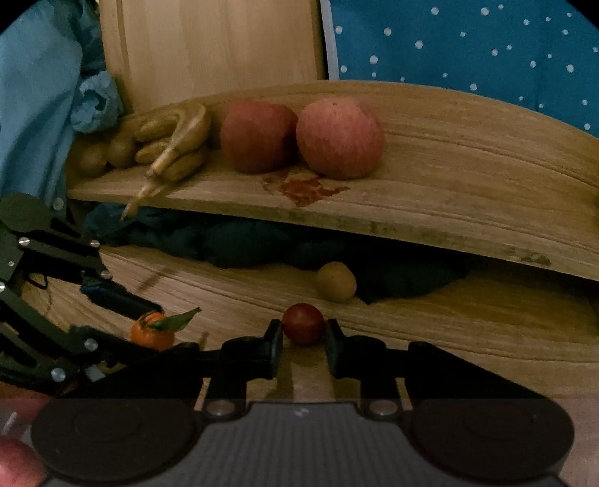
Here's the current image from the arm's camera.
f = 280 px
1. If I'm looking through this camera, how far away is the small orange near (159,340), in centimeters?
About 14.5 centimeters.
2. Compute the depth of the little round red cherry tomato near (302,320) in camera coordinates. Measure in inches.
Depth: 6.1 inches.
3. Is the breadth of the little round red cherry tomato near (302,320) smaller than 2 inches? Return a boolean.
true
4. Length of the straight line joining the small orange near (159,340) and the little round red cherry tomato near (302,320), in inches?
Straight line: 3.4 inches.
